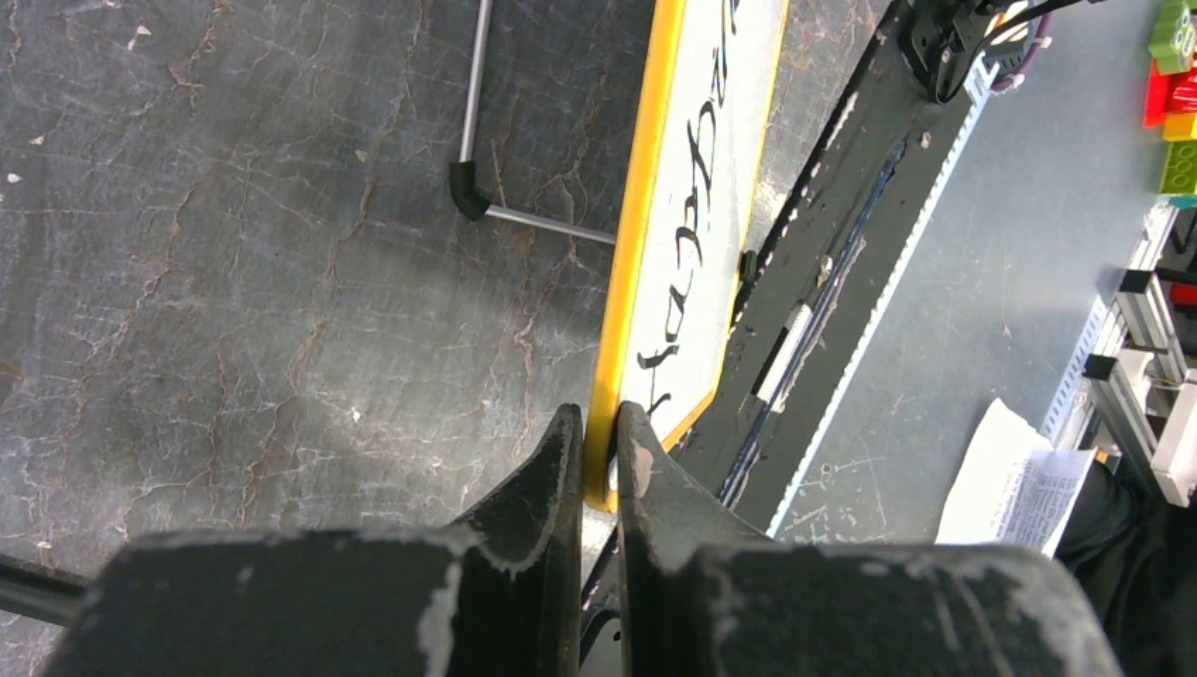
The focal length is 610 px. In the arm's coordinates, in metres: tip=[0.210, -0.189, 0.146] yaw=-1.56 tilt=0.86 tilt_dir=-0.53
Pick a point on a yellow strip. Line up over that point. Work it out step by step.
Yellow strip: at (592, 480)
Going straight down, the gripper lands at: (435, 333)
Gap right in the picture ≈ -0.026 m, ignoring height (the point only appears right of the landing spot because of the viewpoint)
Gap up in the picture ≈ 0.004 m
Picture right, in the arm's axes = (cos(yaw), sin(yaw)) = (cos(-1.56), sin(-1.56)) = (0.011, -1.000)
Picture up, in the arm's axes = (-sin(yaw), cos(yaw)) = (1.000, 0.011)
Move = gap right × picture right + gap up × picture up = -0.026 × (0.011, -1.000) + 0.004 × (1.000, 0.011) = (0.004, 0.026) m
New position = tip + move = (0.210, -0.189) + (0.004, 0.026) = (0.214, -0.163) m
Distance to move = √(0.004² + 0.026²) = 0.026 m
Lined up before moving (within 0.02 m)? 0.026 ≥ 0.02, so no
